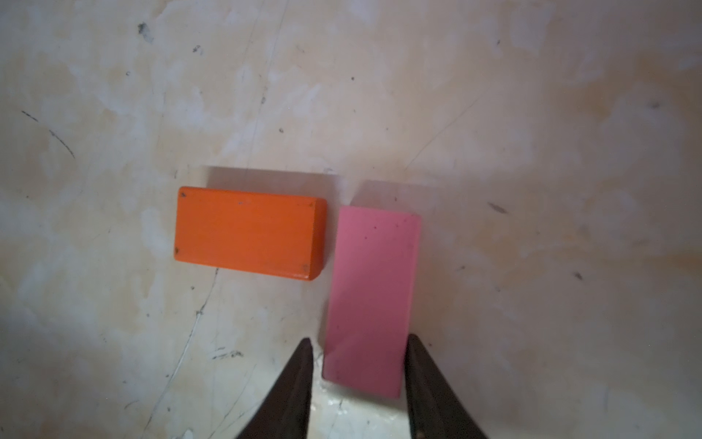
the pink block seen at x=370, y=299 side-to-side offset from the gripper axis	0.2 inches to the right
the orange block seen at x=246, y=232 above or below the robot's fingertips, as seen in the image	above
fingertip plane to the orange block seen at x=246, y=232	0.8 inches
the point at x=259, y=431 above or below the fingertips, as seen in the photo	below
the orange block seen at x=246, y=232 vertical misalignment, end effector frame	1.6 inches up
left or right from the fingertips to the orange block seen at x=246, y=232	left
